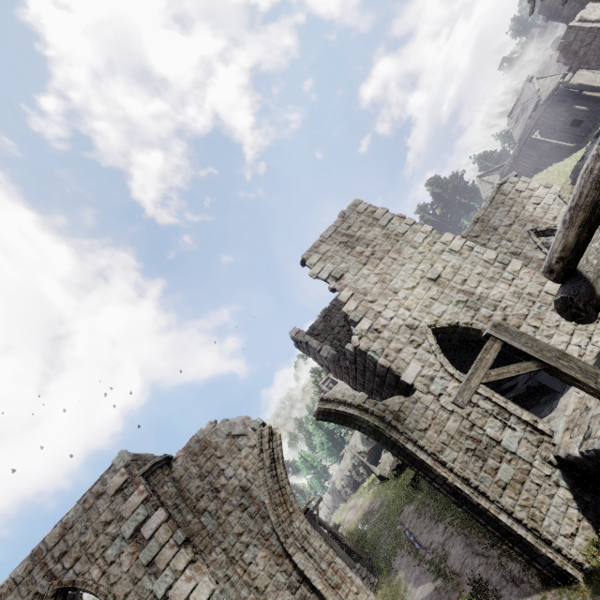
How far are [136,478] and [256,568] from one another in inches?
164

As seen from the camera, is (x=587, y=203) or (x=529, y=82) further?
(x=529, y=82)

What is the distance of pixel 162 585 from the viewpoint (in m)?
7.34

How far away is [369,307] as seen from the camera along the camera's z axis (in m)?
10.8

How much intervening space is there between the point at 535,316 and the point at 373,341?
5155 millimetres

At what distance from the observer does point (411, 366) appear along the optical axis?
9422 millimetres

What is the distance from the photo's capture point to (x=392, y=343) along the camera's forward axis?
9930mm

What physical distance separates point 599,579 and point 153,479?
10.8m

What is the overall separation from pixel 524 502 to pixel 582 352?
4643 mm

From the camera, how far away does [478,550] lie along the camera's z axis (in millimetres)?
9961

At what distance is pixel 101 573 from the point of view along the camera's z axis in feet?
25.4

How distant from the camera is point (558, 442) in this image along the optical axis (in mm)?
7691

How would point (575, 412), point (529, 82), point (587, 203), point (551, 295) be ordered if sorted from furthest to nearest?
point (529, 82), point (551, 295), point (575, 412), point (587, 203)

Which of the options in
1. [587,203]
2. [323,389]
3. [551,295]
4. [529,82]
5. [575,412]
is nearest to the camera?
[587,203]

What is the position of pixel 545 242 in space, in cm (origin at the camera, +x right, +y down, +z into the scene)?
(1516, -356, 1855)

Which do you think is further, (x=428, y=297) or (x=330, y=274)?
(x=330, y=274)

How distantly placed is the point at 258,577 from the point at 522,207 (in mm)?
16499

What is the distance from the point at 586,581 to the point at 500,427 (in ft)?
10.3

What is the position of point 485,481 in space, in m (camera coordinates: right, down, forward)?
(4.75, 4.65, 7.69)

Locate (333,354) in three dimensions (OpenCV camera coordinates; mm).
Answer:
(1510, 2488, 13609)

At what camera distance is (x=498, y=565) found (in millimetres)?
8828

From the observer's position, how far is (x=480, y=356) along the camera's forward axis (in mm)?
4684

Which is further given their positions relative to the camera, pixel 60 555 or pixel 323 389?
pixel 323 389
